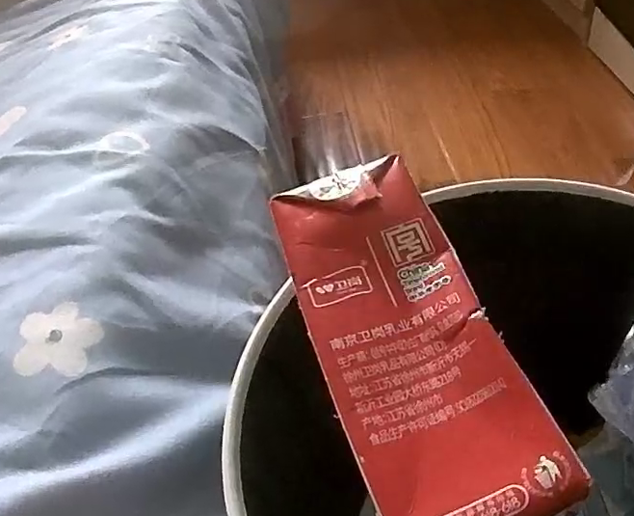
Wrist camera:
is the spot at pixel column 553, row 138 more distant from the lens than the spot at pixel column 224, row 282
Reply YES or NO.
YES
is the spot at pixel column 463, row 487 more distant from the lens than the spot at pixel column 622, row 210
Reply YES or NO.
NO
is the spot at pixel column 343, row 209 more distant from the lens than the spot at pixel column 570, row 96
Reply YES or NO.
NO
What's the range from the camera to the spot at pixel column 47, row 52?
0.466 metres
